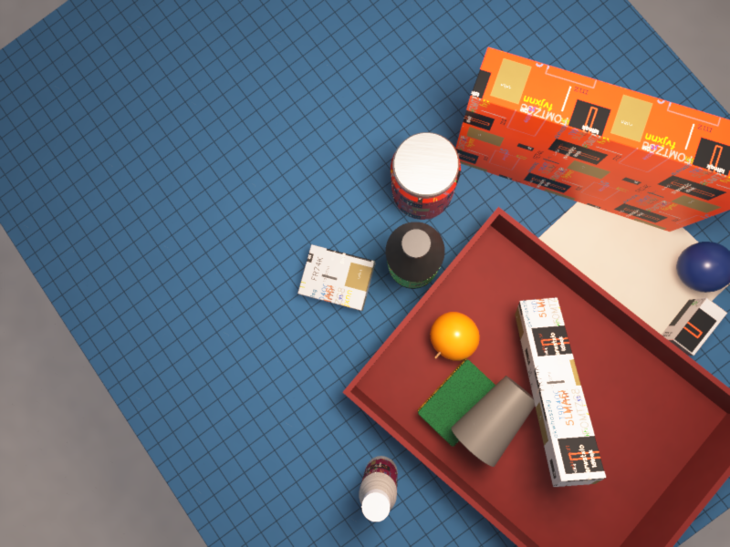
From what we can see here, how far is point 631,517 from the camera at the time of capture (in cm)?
68.7

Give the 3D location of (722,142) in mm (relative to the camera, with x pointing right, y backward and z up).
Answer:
(348, -523, 127)

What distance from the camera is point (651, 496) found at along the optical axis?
0.688m

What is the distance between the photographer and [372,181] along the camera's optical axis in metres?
0.761

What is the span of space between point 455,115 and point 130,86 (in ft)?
1.586

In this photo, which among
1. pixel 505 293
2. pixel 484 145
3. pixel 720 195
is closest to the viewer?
pixel 720 195

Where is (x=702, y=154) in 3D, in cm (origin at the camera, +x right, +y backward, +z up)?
(32.8, -52.3, 11.6)

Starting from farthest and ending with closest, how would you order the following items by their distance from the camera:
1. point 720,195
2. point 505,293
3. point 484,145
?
point 505,293 > point 484,145 > point 720,195

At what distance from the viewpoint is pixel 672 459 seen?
691mm

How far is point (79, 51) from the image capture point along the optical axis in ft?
2.673

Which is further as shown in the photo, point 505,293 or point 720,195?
point 505,293

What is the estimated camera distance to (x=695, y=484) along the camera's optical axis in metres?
0.645

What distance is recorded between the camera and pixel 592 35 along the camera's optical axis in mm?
760

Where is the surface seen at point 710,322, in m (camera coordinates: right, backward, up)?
(0.427, -0.664, -0.060)

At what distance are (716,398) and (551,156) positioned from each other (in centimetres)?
37.2

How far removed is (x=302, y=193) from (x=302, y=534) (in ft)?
1.526

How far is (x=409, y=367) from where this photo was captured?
2.385 ft

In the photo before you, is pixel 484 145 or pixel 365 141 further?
pixel 365 141

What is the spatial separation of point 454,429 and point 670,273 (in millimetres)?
361

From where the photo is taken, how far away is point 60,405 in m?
1.605

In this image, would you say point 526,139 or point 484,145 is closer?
point 526,139

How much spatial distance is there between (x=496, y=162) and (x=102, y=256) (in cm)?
57.0

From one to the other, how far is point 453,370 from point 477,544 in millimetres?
226
